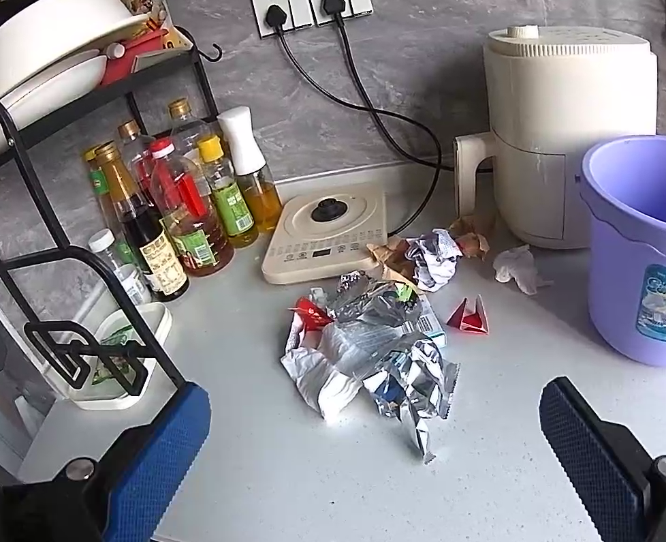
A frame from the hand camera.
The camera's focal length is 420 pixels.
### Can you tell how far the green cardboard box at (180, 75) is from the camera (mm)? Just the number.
no green cardboard box in this image

### At which pixel can you see the counter, and how far away, in mm?
(509, 450), 294 mm

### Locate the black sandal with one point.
not found

